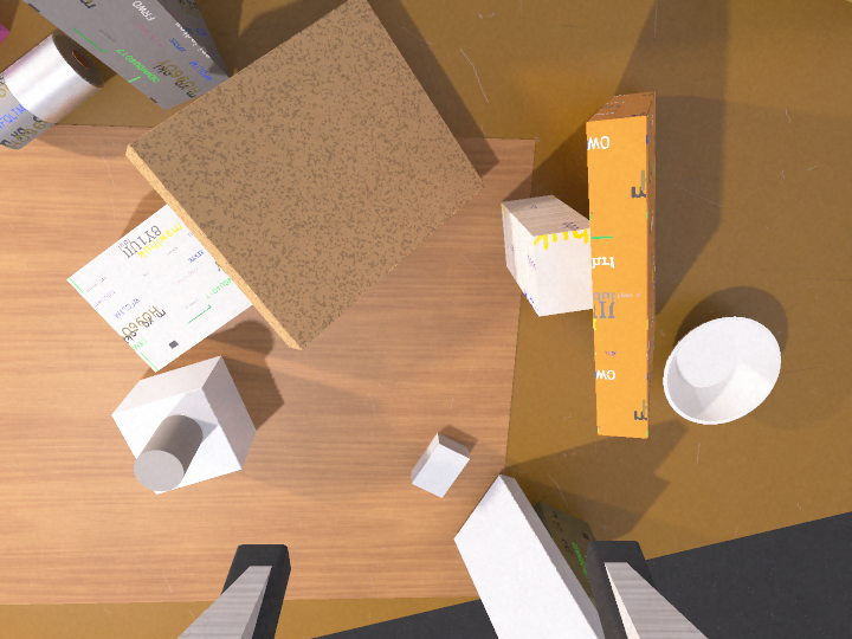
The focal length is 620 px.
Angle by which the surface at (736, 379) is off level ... 51°
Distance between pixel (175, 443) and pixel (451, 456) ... 18.4cm
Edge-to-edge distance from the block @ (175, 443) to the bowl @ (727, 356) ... 28.2cm
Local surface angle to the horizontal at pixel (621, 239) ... 23°
